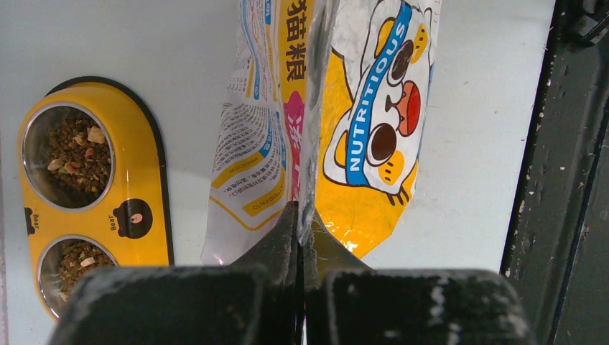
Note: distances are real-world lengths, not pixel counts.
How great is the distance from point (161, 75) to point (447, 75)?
1.146 ft

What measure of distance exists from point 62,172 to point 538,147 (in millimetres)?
580

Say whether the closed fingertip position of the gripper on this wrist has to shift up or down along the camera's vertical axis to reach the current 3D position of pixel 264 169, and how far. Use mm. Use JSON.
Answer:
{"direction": "up", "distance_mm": 20}

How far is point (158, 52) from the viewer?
0.395 m

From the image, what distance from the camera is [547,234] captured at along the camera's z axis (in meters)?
0.337

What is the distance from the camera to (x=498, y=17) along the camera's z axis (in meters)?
0.321

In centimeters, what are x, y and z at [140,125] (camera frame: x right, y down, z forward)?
(-21.4, -6.2, 39.5)

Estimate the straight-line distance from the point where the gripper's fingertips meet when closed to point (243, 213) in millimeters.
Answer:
37

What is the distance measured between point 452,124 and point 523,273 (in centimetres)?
18.7

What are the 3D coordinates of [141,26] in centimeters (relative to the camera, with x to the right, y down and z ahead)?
(-21.4, -18.9, 39.5)

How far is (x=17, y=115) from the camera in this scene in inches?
17.69

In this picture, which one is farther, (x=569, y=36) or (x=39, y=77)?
(x=39, y=77)

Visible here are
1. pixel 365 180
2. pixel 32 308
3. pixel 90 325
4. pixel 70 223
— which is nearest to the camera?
pixel 90 325

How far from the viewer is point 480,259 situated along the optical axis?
0.355 metres

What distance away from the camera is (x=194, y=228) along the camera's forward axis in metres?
0.417

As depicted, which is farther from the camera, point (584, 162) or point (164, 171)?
point (164, 171)

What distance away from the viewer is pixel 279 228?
4.31 inches

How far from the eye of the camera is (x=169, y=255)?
1.399ft

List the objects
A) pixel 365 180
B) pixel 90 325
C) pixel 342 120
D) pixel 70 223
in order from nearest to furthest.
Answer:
pixel 90 325 → pixel 342 120 → pixel 365 180 → pixel 70 223

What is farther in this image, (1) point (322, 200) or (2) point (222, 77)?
(2) point (222, 77)

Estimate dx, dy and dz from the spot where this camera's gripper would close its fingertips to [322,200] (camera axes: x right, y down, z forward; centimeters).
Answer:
(1.1, -0.4, 0.8)

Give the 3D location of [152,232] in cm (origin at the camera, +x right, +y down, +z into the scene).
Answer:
(-20.4, 7.8, 40.6)

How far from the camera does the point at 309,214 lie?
0.120 m

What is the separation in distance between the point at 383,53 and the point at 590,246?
13.58 inches

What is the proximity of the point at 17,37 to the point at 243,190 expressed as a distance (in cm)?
49.0

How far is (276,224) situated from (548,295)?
0.383m

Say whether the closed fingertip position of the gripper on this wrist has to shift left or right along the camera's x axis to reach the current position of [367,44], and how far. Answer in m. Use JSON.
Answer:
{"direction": "right", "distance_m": 0.032}
